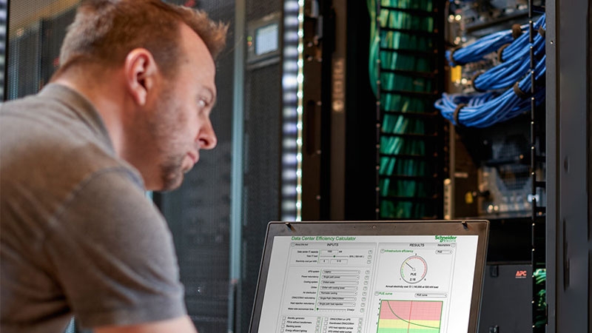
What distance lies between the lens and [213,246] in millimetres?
2209

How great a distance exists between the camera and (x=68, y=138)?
726 mm

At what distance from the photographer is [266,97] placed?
6.70 feet

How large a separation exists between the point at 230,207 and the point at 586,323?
1162 mm

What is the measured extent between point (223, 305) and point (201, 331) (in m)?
0.12

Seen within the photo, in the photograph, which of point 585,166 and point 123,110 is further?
point 585,166

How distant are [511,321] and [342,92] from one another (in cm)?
70

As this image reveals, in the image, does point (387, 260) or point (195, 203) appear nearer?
point (387, 260)

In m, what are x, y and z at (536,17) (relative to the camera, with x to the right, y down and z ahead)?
(0.57, -0.35, 1.86)

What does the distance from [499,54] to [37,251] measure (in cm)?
137

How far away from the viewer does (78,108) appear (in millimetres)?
804

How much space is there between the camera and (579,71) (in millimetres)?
1230

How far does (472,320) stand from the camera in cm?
122

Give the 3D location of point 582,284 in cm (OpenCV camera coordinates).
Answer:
(43, 18, 119)

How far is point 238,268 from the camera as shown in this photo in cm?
211

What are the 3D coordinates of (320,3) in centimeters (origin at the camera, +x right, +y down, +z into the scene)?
(6, -40, 194)

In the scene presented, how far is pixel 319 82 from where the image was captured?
1918mm

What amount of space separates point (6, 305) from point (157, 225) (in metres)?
0.16

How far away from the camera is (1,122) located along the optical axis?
765 mm

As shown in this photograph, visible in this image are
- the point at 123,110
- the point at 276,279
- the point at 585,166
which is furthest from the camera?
the point at 276,279

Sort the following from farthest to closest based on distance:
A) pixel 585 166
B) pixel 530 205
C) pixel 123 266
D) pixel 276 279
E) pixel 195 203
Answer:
1. pixel 195 203
2. pixel 530 205
3. pixel 276 279
4. pixel 585 166
5. pixel 123 266

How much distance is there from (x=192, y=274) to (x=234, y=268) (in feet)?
0.61

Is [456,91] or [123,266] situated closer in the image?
[123,266]
